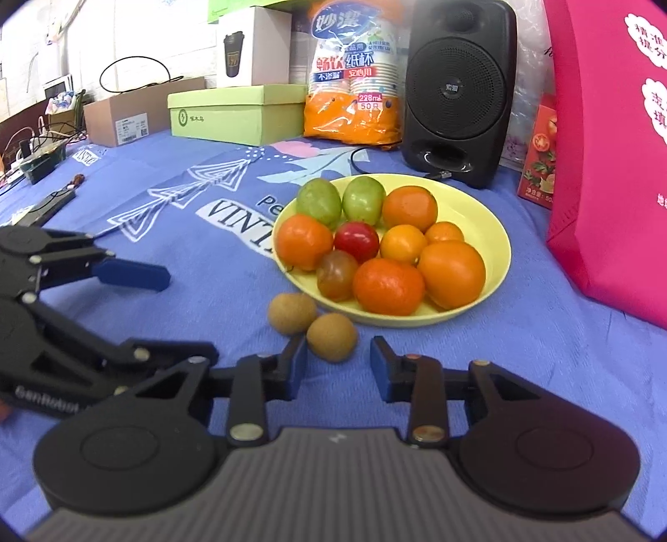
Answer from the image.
Relative to the camera, the spot at pixel (594, 164) sits at a depth of 171 mm.
The distance between the lens and the spot at pixel (104, 154) is 516 mm.
Comparing the spot at pixel (512, 163) with the spot at pixel (565, 369), the object at greater depth is the spot at pixel (512, 163).
The distance of the spot at pixel (469, 288) from the spot at pixel (104, 154) is about 739 mm.
By my estimate, the spot at pixel (163, 84) is 570 mm from the camera.
